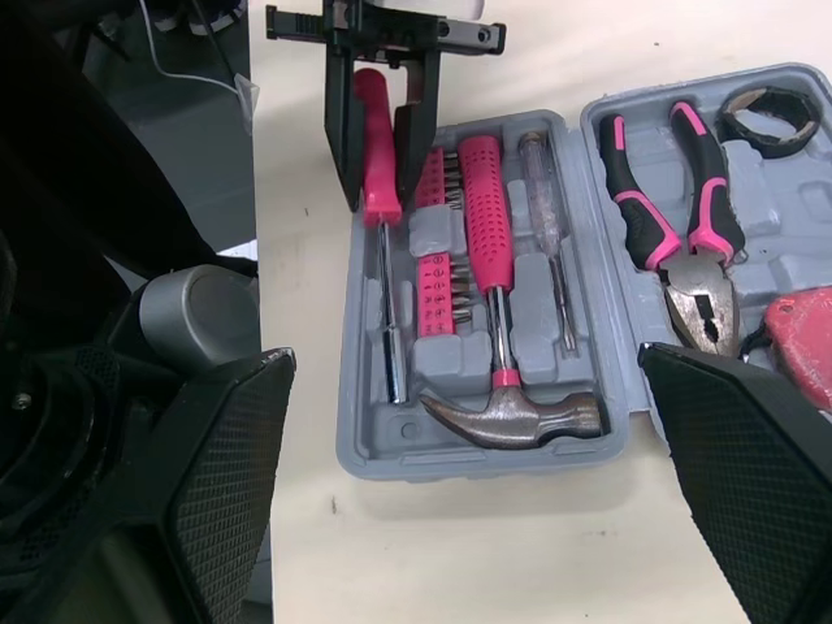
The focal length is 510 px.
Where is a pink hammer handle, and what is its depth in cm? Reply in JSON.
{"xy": [382, 207], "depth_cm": 24.8}
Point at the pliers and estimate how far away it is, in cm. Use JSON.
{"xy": [700, 298], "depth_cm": 22.2}
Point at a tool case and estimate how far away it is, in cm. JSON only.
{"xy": [781, 198], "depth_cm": 25.4}
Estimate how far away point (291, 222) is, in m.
0.328
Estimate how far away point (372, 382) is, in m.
0.245
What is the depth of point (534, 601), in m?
0.199
